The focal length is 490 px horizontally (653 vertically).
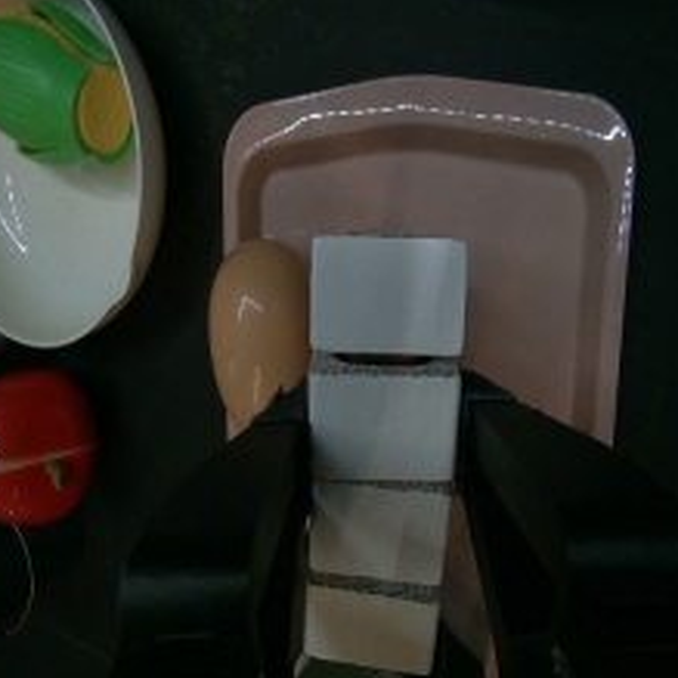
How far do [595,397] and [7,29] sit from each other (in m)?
0.243

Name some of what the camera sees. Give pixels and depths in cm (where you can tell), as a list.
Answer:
- board (561, 178): 17.2 cm
- tan egg (252, 345)
- red tomato (26, 453): 21.4 cm
- whitest block (388, 289)
- white plate (51, 221): 23.0 cm

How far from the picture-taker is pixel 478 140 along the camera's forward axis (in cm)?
17.5

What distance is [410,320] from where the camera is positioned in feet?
0.350

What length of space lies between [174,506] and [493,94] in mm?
150

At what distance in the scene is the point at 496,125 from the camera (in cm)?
17.2

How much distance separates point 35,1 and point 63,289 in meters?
0.090

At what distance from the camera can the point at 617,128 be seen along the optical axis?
161 mm

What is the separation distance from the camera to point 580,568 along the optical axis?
0.229 ft

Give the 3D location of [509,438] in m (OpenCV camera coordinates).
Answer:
(0.034, 0.015, 0.096)

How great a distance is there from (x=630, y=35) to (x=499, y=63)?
0.043 meters

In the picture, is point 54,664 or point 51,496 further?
point 54,664

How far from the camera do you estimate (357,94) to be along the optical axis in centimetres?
18.6

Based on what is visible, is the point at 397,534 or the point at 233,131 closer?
the point at 397,534

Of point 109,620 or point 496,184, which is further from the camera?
point 109,620

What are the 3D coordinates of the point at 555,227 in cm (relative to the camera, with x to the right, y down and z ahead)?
(8.0, -3.1, 17.6)

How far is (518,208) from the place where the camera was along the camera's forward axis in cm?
17.9

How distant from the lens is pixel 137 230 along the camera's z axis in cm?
19.5
